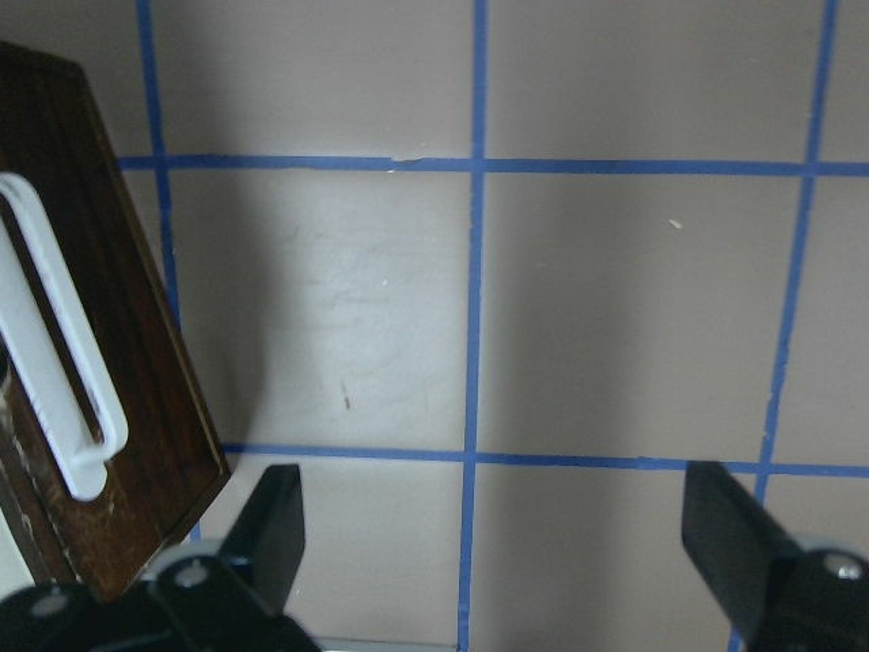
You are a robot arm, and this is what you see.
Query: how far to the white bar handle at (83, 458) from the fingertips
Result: 0.29 m
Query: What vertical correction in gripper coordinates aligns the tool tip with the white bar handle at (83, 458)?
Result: down: 0.08 m
